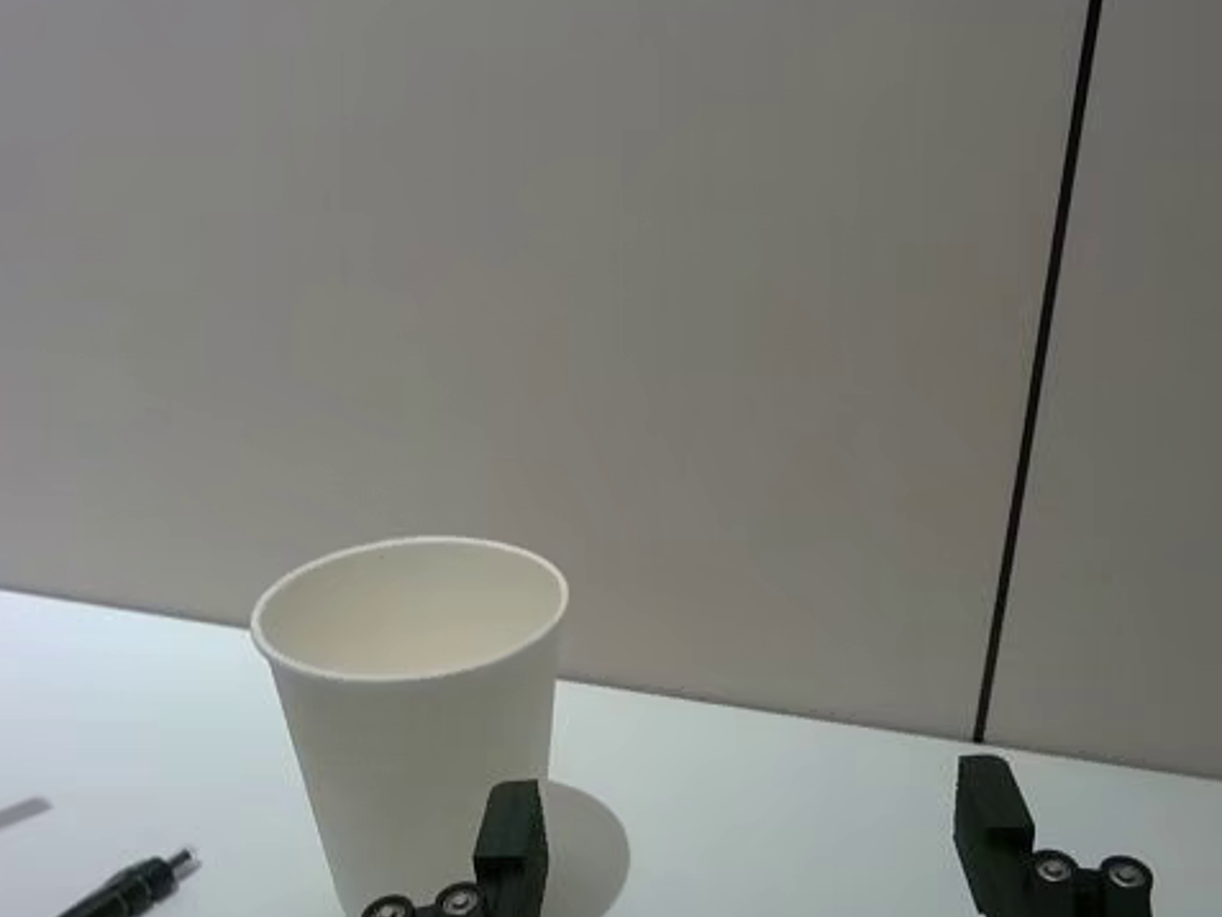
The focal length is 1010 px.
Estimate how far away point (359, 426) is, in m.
0.446
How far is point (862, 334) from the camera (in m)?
0.379
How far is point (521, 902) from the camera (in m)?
0.143
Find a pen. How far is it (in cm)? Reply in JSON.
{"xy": [149, 882], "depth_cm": 33.8}
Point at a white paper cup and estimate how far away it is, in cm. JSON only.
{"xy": [411, 646], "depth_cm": 34.7}
